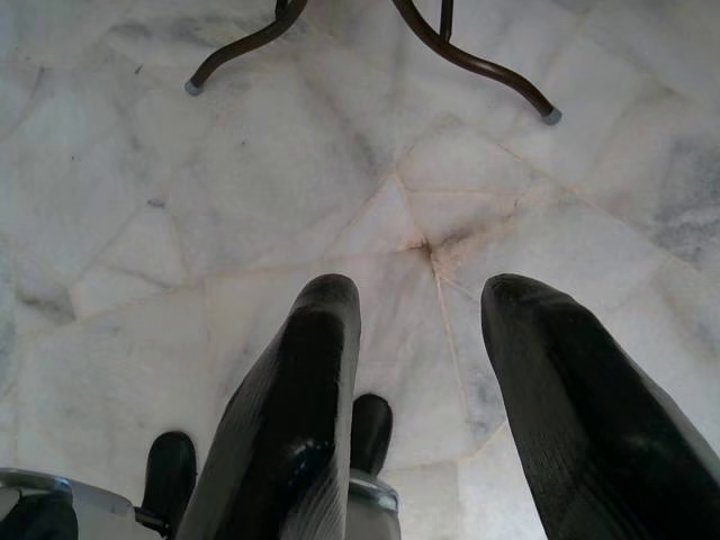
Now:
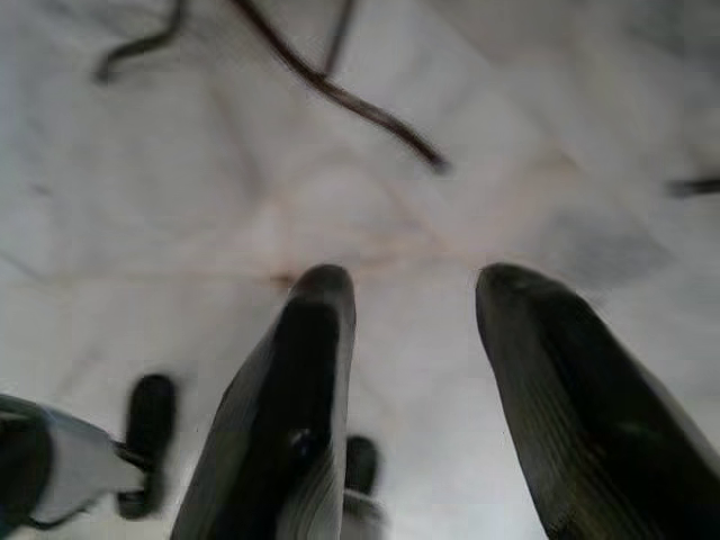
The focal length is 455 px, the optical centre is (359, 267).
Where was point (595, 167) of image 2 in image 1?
[697, 93]
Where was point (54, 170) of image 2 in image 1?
[165, 182]
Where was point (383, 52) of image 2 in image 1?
[464, 19]
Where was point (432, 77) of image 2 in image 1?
[518, 35]
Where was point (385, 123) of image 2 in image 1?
[504, 76]
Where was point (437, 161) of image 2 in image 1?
[550, 110]
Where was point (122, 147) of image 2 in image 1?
[228, 149]
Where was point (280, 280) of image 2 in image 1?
[419, 249]
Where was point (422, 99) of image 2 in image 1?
[513, 57]
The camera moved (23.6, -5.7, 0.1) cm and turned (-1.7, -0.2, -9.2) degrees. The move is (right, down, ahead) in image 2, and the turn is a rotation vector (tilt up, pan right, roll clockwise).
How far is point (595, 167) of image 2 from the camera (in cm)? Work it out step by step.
Match in image 1: (697, 93)
Lens distortion: small
Without the rotation = (697, 93) rotated by (1.7, 0.2, 9.2) degrees = (728, 134)
Disparity in x = 728 - 595 = 133 px
Pixels from centre = 728 - 359 = 369 px
Depth = (focal length · move right - pixels from centre · move ahead) / disparity = (455 · 23.6 - 369 · 0.1) / 133 = (10738 - 36.9) / 133 = 10701.1 / 133 = 80.5 cm
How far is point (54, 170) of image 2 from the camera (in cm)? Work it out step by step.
Match in image 1: (165, 182)
Lens distortion: small
Without the rotation = (165, 182) rotated by (1.7, 0.2, 9.2) degrees = (183, 138)
Disparity in x = 183 - 54 = 129 px
Pixels from centre = 183 - 359 = -176 px
Depth = (focal length · move right - pixels from centre · move ahead) / disparity = (455 · 23.6 - (-176) · 0.1) / 129 = (10738 - (-17.6)) / 129 = 10755.6 / 129 = 83.4 cm
